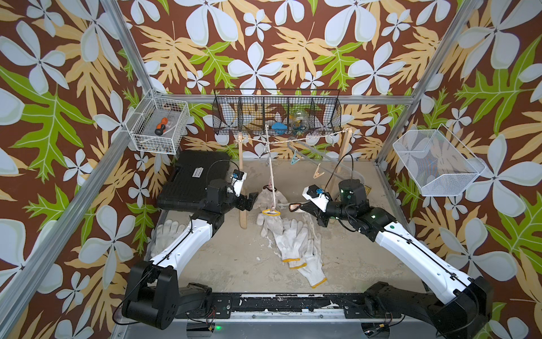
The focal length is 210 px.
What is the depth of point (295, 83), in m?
0.907
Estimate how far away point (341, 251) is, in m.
0.900
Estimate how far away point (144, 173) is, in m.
0.909
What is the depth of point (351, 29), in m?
0.756
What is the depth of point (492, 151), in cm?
62.1
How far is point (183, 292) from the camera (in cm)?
54.7
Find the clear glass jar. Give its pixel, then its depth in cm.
(301, 124), 100.2 cm
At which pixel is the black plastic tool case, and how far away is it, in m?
(187, 184), 1.034 m
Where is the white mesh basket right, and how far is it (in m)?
(439, 163), 0.827 m
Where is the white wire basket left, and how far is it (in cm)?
(159, 124), 81.6 cm
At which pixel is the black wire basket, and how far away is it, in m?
(255, 111), 1.009 m
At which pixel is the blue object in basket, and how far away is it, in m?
(278, 127), 0.959 m
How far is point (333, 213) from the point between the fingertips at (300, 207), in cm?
13.1
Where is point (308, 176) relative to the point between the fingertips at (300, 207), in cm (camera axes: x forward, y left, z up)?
8.6, -4.6, 10.9
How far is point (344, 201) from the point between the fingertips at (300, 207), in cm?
17.6
